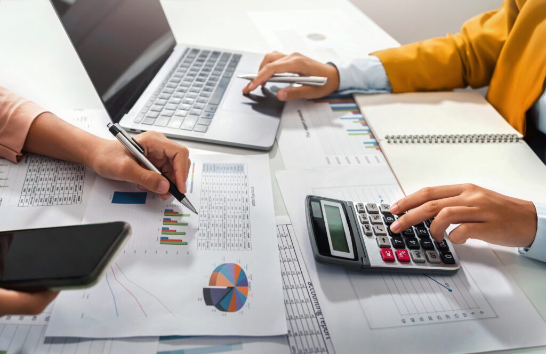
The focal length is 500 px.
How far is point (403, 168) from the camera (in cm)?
63.6
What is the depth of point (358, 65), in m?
0.775
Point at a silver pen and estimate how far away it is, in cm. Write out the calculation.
Location: (145, 162)
Edge pixels: (109, 123), (197, 214)
Size in the image = √((197 − 109)² + (214 − 123)²) = 127 px
Real size ≈ 14.2 cm
Distance = focal length × real size ÷ size in the image = 500 × 14.2 ÷ 127 = 55.9 cm
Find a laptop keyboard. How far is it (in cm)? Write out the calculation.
Location: (191, 91)
Edge pixels: (149, 125), (231, 53)
Size in the image = √((231 − 149)² + (125 − 53)²) = 109 px
Real size ≈ 15.9 cm
Distance = focal length × real size ÷ size in the image = 500 × 15.9 ÷ 109 = 72.9 cm
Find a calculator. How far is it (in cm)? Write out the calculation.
Location: (372, 239)
Edge pixels: (307, 220), (460, 265)
Size in the image = √((460 − 307)² + (265 − 220)²) = 159 px
Real size ≈ 16.9 cm
Distance = focal length × real size ÷ size in the image = 500 × 16.9 ÷ 159 = 53.1 cm
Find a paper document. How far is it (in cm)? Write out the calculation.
Location: (185, 259)
Edge pixels: (46, 332), (272, 213)
Size in the image = √((272 − 46)² + (332 − 213)²) = 255 px
Real size ≈ 25.8 cm
Distance = focal length × real size ÷ size in the image = 500 × 25.8 ÷ 255 = 50.6 cm
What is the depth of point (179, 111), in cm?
68.5
